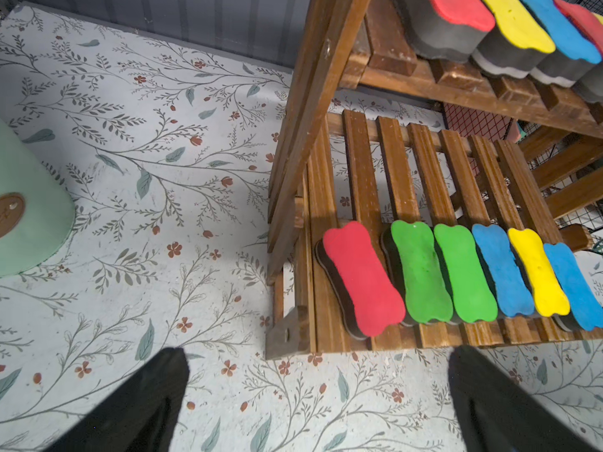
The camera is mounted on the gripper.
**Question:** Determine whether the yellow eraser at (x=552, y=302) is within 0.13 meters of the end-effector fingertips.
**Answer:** no

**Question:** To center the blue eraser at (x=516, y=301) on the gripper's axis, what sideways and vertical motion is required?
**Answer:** 0.156 meters right; 0.074 meters down

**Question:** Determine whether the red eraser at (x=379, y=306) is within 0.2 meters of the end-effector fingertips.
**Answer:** yes

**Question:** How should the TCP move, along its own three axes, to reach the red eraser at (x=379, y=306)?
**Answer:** 0.042 meters right; 0.050 meters down; 0.070 meters forward

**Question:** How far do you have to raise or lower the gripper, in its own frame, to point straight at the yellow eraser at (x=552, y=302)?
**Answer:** 0.082 meters down

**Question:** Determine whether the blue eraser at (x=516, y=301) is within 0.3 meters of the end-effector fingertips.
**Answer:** yes

